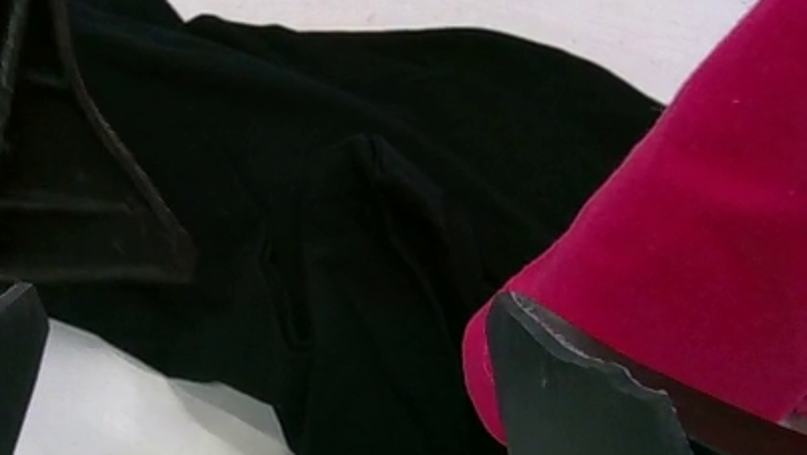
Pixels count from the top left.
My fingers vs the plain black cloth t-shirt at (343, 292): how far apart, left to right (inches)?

right: 1.0 inches

